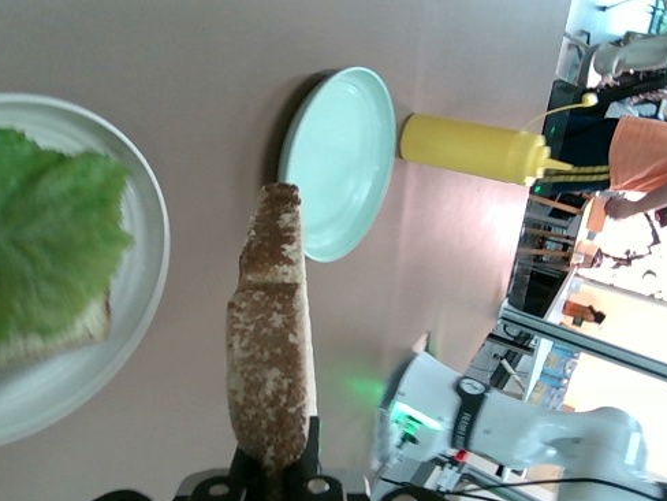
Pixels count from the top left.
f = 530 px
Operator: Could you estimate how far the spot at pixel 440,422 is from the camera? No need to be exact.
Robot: 91cm or so.
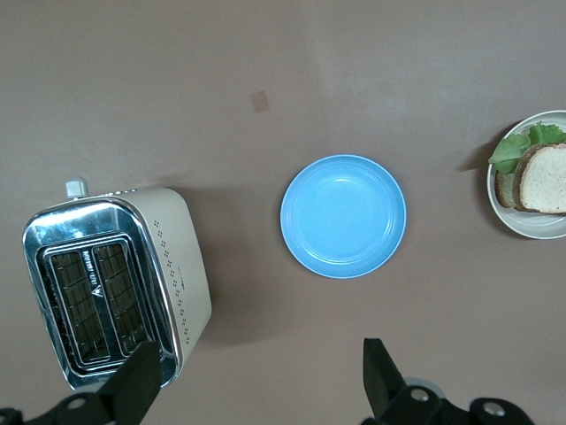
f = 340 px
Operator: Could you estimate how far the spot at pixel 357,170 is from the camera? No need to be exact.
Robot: 54cm or so.
